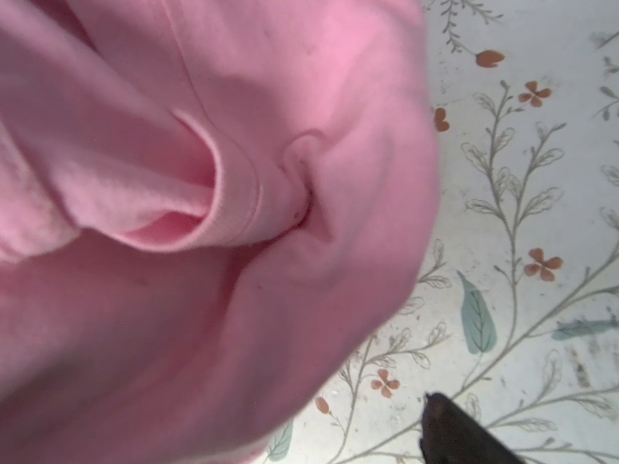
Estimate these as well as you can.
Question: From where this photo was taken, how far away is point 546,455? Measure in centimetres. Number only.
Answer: 16.4

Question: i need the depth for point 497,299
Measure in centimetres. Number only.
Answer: 17.2

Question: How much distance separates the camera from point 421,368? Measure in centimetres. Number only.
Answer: 17.3

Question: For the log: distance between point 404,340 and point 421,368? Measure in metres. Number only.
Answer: 0.013

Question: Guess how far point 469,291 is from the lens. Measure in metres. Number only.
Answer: 0.173

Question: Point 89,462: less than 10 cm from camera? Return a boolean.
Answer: True

